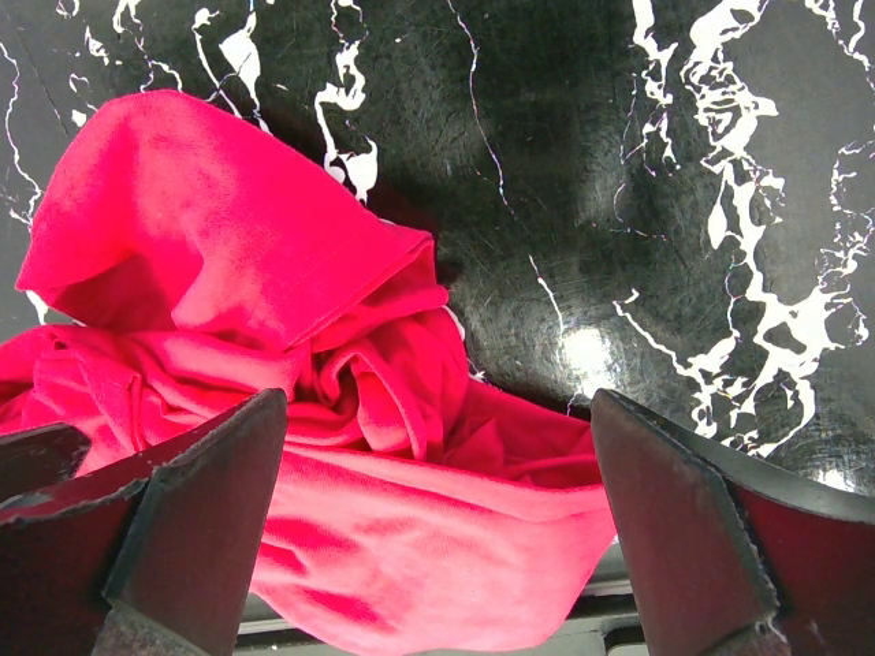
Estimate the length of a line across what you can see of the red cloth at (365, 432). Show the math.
Real span ~ 26.1 cm
Endpoints: (35, 216), (586, 577)
Span in pixels = sqrt((586 - 35)**2 + (577 - 216)**2) = 659 px
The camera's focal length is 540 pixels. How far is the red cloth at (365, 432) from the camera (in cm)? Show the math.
Depth = focal length * real span / span in pixels = 540 * 26.1 / 659 = 21.4 cm
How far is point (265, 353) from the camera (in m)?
0.194
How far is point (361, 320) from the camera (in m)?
0.201
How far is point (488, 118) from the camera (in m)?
0.199
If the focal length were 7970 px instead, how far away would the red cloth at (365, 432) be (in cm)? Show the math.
Depth = focal length * real span / span in pixels = 7970 * 26.1 / 659 = 315.7 cm
